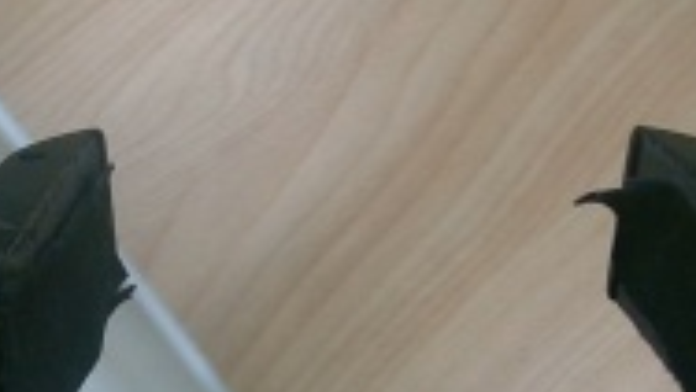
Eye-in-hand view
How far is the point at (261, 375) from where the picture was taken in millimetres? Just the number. 230
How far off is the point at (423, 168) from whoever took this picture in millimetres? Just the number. 262
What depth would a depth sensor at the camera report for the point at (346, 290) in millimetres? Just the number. 243
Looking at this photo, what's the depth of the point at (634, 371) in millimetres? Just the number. 247
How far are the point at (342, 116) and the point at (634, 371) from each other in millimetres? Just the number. 121
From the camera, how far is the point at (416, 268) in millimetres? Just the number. 249
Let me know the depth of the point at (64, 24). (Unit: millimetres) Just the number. 262
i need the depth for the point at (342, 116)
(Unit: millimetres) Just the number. 264
